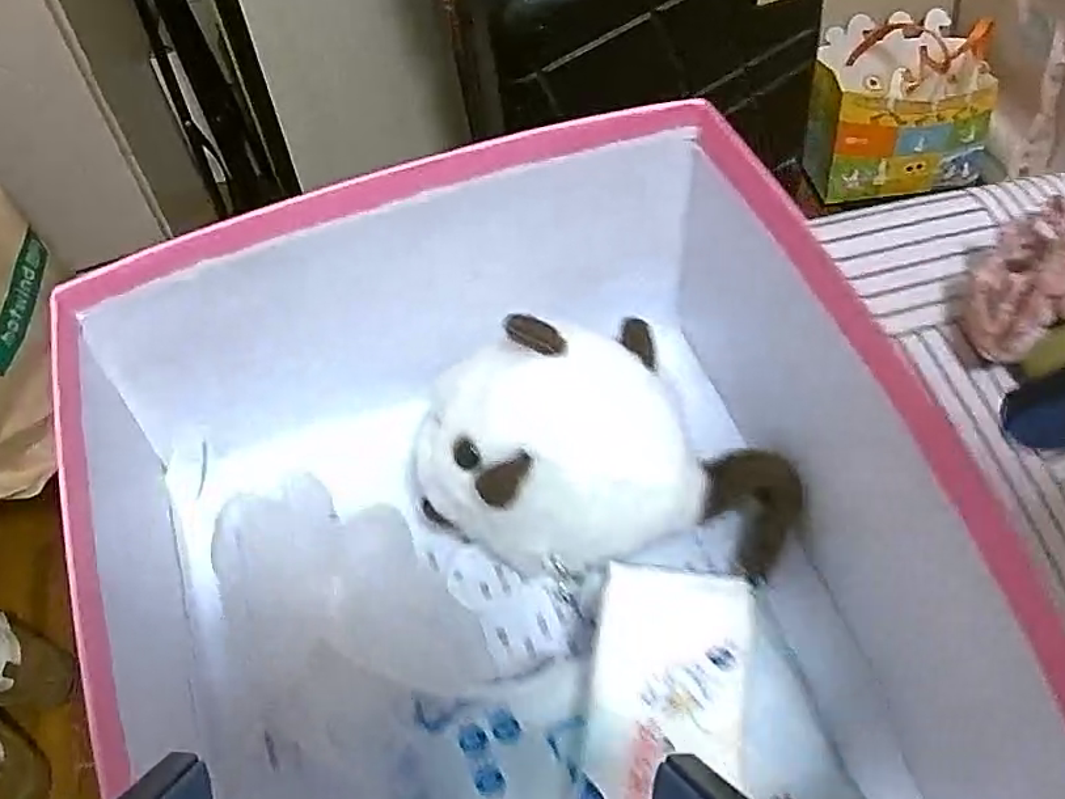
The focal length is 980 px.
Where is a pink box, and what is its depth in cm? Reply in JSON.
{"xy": [387, 187], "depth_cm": 26.1}
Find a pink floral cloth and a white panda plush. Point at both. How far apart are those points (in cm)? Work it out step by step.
Pink floral cloth: pixel (1053, 273), depth: about 27.6 cm
White panda plush: pixel (569, 443), depth: about 26.3 cm
Gap in the image plane: about 18.9 cm
Depth gap = 27.6 - 26.3 = 1.3 cm
Straight-line distance = sqrt(gap in the image plane^2 + depth gap^2) = sqrt(18.9^2 + 1.3^2) = 18.9 cm
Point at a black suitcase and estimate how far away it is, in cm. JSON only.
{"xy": [646, 11], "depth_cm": 72.5}
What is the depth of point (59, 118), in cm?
100.6
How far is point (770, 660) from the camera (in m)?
0.282
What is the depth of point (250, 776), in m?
0.290
